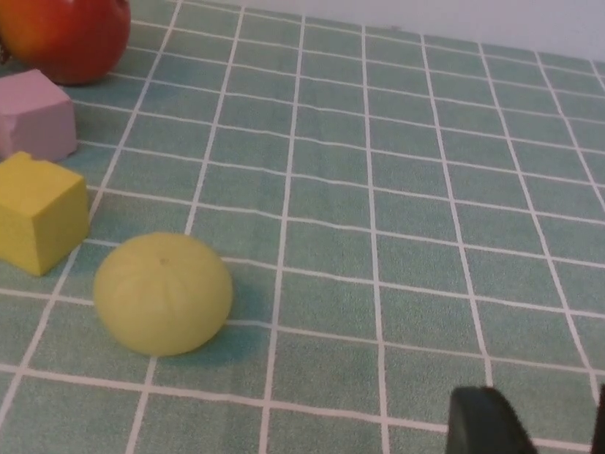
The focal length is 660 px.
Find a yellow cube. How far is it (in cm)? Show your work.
Location: (28, 196)
Edge pixels: (4, 261), (50, 162)
Span in pixels = √((50 - 4)² + (261 - 162)²) = 109 px
Real span ≈ 4.9 cm
Depth = focal length × real span / span in pixels = 660 × 4.9 / 109 = 29.7 cm
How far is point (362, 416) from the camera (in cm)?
26.7
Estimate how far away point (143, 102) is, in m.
0.413
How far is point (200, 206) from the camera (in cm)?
34.9
